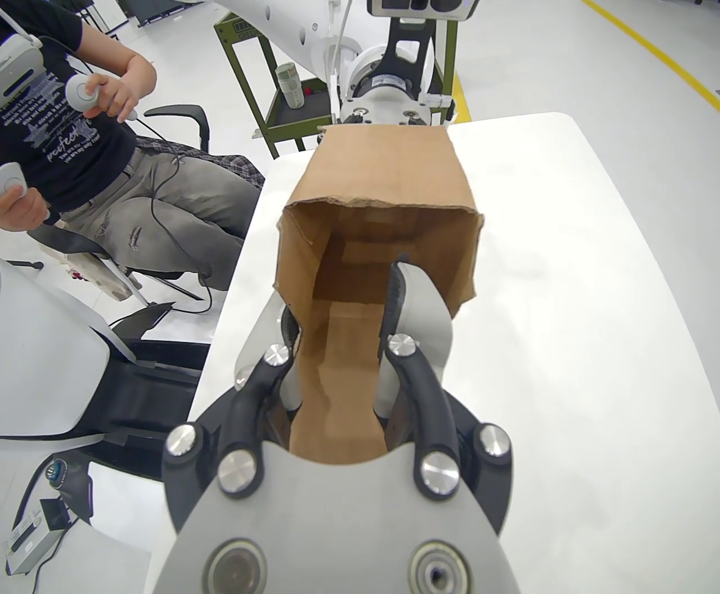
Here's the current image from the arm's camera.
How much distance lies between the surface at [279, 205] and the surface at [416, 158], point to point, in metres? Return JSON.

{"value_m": 0.433}

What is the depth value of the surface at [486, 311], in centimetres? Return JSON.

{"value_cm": 32.8}

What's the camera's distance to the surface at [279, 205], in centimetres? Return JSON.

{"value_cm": 51.7}

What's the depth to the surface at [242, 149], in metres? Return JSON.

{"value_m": 1.779}

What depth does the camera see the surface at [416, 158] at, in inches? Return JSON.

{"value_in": 5.0}

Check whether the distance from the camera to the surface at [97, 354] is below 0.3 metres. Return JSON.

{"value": false}

